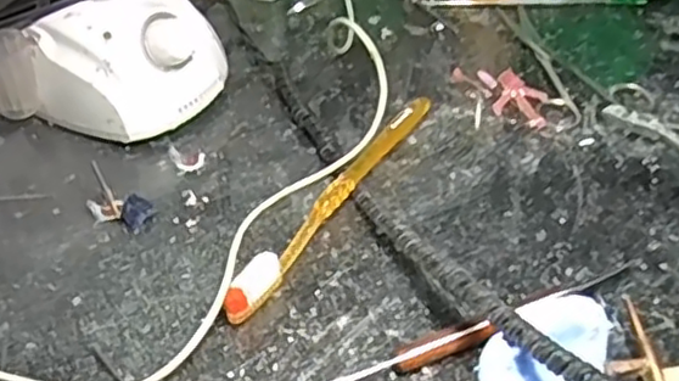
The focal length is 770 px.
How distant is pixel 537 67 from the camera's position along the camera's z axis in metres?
0.523

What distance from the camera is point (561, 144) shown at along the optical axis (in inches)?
18.45

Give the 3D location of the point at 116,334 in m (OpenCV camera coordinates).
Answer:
(-0.111, 0.072, 0.377)

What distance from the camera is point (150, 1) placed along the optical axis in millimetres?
473

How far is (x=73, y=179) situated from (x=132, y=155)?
39 millimetres

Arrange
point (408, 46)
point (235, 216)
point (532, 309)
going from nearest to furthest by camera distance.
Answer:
point (532, 309) → point (235, 216) → point (408, 46)

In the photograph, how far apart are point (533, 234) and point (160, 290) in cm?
19.8

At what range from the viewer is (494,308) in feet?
1.036

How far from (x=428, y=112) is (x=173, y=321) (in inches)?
8.10

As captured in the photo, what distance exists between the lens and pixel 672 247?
1.336 ft

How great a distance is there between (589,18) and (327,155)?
237 millimetres

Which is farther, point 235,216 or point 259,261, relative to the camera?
point 235,216

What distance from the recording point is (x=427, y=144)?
0.474 m

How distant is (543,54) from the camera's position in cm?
53.3

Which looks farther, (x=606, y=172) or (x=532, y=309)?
(x=606, y=172)

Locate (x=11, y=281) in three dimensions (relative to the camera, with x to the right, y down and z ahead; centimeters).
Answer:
(-17.7, 4.9, 40.3)

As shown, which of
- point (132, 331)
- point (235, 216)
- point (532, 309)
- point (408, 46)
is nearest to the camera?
point (532, 309)

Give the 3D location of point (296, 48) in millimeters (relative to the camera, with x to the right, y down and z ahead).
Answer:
(-32, -104, 563)

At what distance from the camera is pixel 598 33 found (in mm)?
554

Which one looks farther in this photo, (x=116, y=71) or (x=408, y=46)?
(x=408, y=46)

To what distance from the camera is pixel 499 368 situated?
1.013 feet

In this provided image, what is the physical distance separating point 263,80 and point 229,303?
0.688 ft

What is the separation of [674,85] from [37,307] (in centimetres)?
40.5
